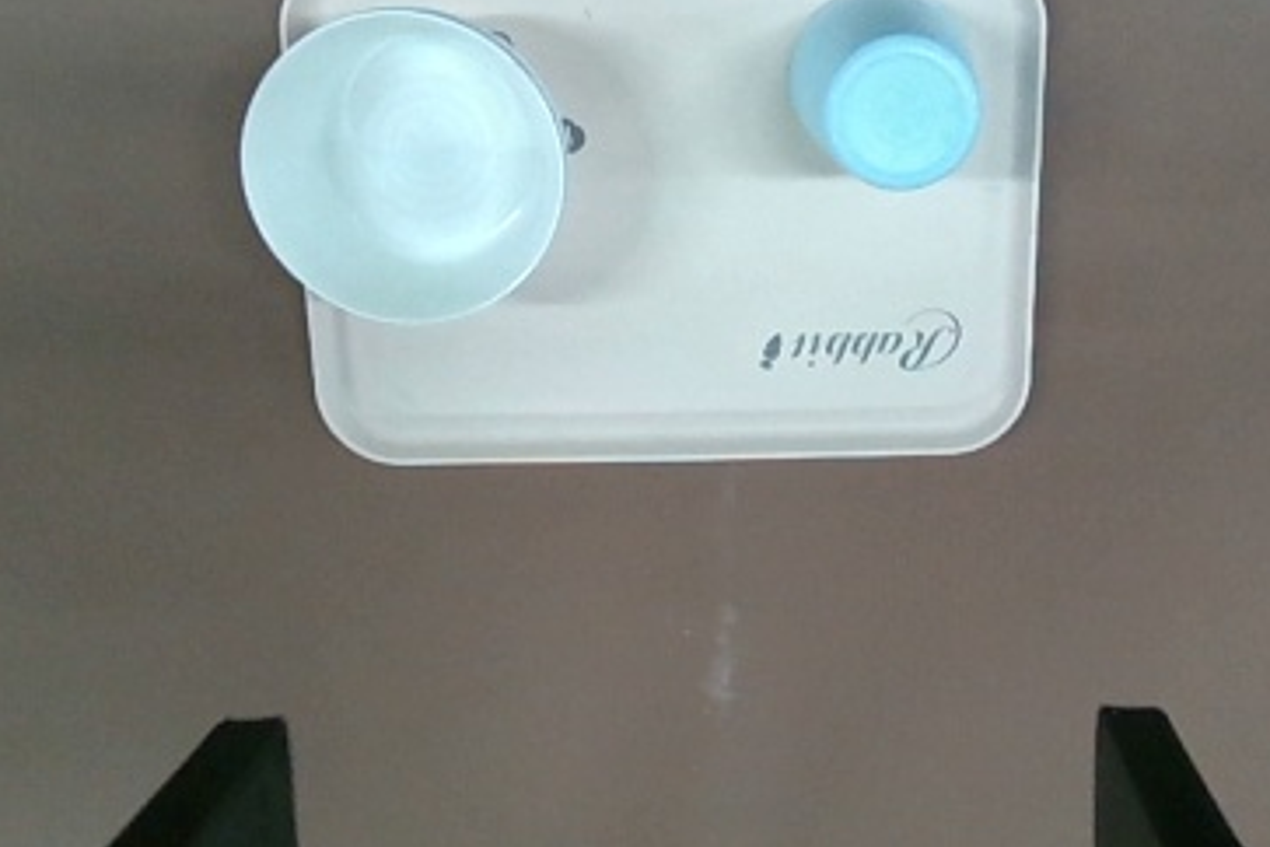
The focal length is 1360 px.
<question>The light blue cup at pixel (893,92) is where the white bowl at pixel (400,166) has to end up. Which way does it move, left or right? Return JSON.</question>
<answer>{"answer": "right"}</answer>
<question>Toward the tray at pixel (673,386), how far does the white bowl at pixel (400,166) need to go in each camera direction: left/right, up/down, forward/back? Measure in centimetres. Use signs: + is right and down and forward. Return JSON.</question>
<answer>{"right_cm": 10.5, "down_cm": 9.3, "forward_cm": 4.7}</answer>
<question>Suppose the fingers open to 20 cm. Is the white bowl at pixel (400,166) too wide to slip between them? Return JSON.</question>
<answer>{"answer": false}</answer>
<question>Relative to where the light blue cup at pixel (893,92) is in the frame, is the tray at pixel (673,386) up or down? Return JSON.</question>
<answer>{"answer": "down"}</answer>
